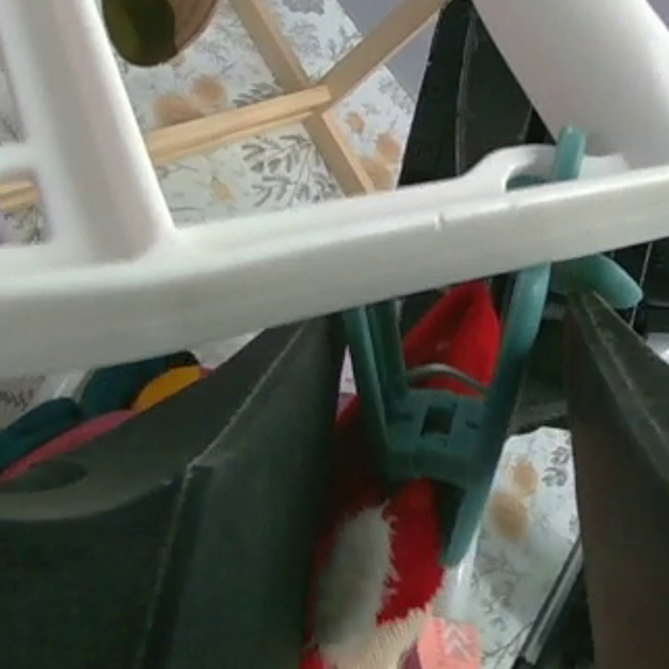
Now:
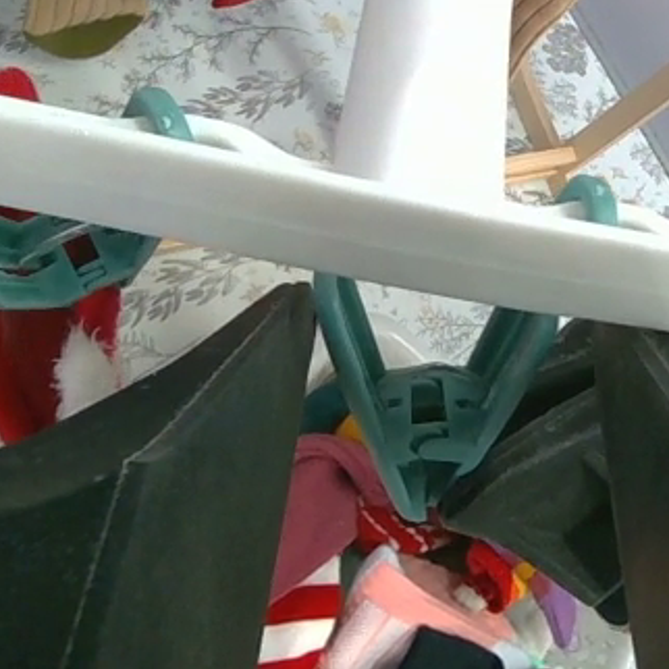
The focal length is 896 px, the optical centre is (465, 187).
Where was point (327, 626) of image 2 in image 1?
hidden
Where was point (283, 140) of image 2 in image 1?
[7, 109]
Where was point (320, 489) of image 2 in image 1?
hidden
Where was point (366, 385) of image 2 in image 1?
moved
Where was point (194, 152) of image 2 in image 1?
moved
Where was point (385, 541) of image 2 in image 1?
hidden
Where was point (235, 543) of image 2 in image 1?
on the gripper
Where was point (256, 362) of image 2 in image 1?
on the gripper
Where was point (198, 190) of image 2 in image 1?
moved
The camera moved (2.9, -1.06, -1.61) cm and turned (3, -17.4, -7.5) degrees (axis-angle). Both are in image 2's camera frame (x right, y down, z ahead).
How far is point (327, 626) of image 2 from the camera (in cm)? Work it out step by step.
Match in image 1: hidden, so can't triangulate
Depth: about 40.9 cm
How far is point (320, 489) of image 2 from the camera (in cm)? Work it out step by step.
Match in image 1: hidden, so can't triangulate
Depth: about 43.7 cm
